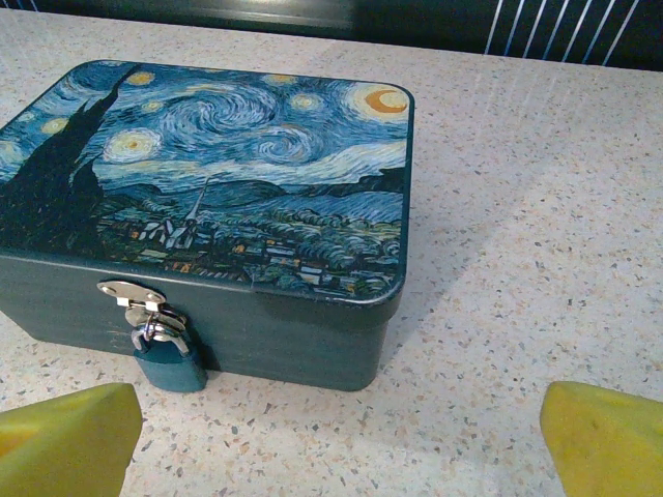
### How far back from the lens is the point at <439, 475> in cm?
16 cm, roughly.

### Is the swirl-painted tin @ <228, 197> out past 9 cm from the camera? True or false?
true

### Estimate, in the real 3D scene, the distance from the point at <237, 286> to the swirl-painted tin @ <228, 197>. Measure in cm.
Best guess: 4 cm.

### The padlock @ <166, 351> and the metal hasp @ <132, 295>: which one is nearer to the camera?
The metal hasp sits closer.

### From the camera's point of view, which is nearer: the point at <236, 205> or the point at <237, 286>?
the point at <237, 286>

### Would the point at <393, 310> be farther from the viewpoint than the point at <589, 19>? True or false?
false

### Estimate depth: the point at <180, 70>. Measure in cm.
Estimated at 20 cm.

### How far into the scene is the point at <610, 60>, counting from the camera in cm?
I'd estimate 38 cm.

